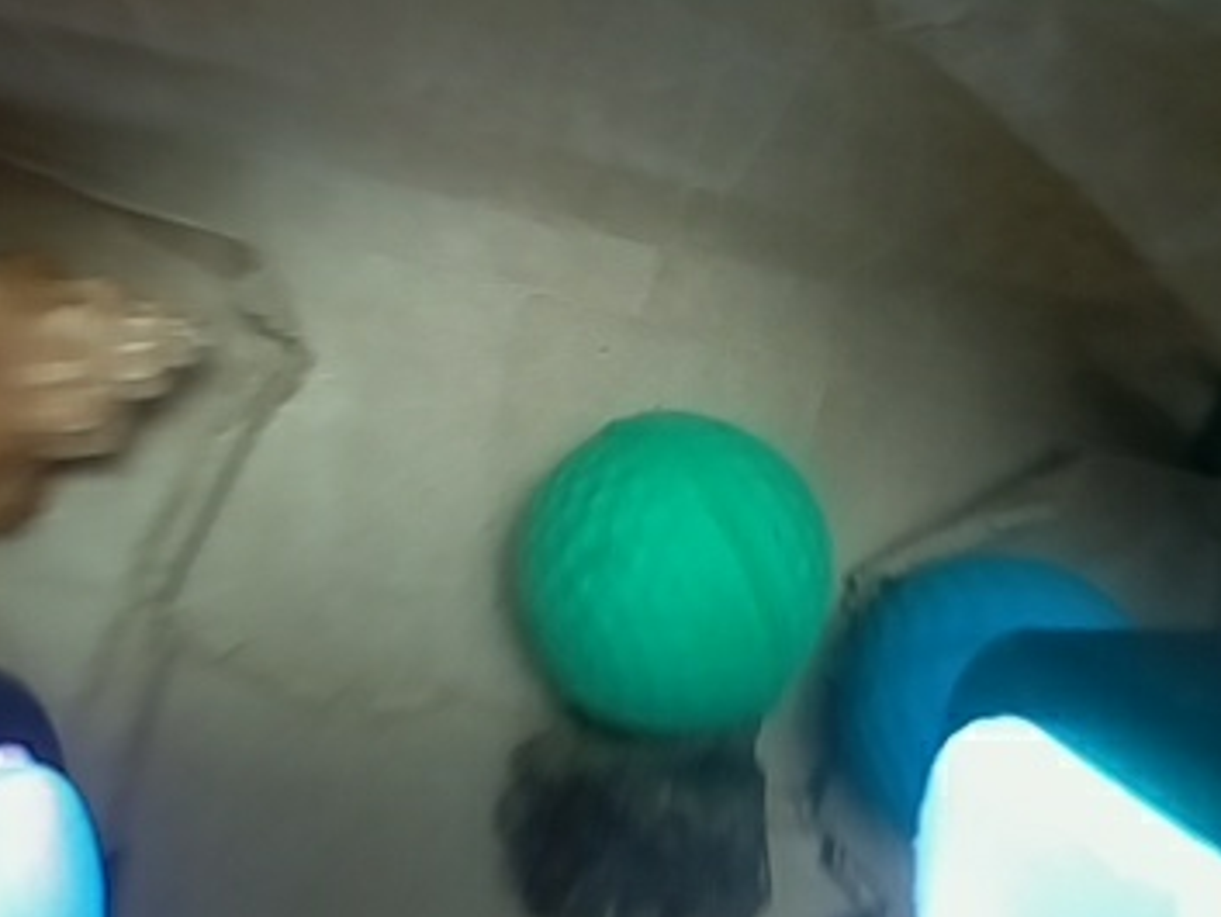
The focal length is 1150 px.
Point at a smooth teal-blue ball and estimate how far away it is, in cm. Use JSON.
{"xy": [935, 617], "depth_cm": 15.5}
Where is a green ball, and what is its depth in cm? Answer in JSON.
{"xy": [676, 558], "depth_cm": 14.0}
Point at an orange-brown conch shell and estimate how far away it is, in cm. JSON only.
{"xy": [5, 368], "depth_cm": 13.4}
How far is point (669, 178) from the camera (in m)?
0.167
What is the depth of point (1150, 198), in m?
0.121
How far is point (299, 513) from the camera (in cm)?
16.1
